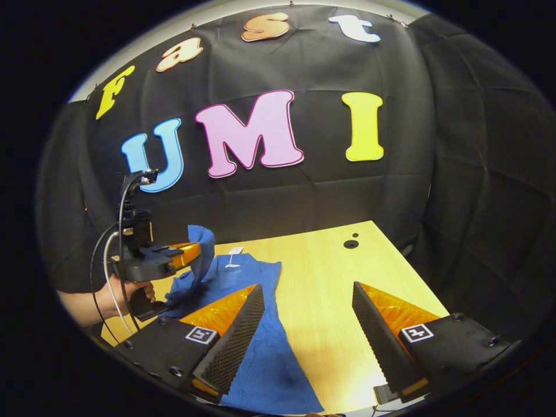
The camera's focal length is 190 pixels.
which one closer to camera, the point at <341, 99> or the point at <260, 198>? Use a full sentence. In the comparison between the point at <341, 99> and the point at <260, 198>, the closer to the camera is the point at <341, 99>.
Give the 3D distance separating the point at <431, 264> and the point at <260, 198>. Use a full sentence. Measured point to point, the point at <431, 264> and the point at <260, 198> are 91.7 centimeters apart.
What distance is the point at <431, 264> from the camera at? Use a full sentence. The z-distance from the camera to the point at <431, 264> is 66.6 centimeters.
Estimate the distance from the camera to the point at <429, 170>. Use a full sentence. The point at <429, 170> lies at roughly 61.1 centimeters from the camera.
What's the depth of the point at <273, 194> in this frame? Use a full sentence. The camera is separated from the point at <273, 194> by 69.7 centimeters.
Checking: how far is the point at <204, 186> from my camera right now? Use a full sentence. As far as I can tell, the point at <204, 186> is 69.2 centimeters from the camera.
